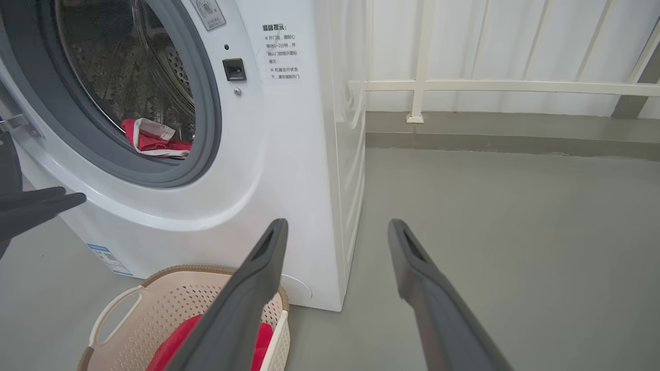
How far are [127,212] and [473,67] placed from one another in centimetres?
127.0

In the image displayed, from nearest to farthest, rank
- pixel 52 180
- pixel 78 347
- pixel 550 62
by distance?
pixel 52 180
pixel 78 347
pixel 550 62

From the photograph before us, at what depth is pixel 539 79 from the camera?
0.985 meters

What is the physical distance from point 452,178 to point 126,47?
102.9 centimetres

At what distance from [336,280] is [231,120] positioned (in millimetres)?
308

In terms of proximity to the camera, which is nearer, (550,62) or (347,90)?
(347,90)

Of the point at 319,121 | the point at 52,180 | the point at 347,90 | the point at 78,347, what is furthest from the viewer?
the point at 78,347

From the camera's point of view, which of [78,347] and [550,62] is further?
[550,62]

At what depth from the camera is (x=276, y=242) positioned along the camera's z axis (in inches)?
3.63

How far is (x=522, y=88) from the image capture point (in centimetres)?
100.5

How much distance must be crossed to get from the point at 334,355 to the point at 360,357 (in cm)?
4.8

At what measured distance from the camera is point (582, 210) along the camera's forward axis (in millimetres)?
724

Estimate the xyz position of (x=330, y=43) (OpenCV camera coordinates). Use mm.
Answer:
(3, -171, 262)

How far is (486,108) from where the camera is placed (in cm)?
116.9

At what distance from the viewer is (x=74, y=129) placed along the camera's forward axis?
398mm

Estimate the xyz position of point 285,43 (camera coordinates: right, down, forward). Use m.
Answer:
(-0.039, -0.150, 0.230)

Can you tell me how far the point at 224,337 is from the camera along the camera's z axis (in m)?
0.060

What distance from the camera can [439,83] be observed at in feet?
3.481

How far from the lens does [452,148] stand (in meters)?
1.062

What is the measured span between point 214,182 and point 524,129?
47.00 inches

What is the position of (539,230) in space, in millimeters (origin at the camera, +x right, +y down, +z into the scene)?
(582, 67, 678)

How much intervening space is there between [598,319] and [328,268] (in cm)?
56.1

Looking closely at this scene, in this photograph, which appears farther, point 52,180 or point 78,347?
point 78,347
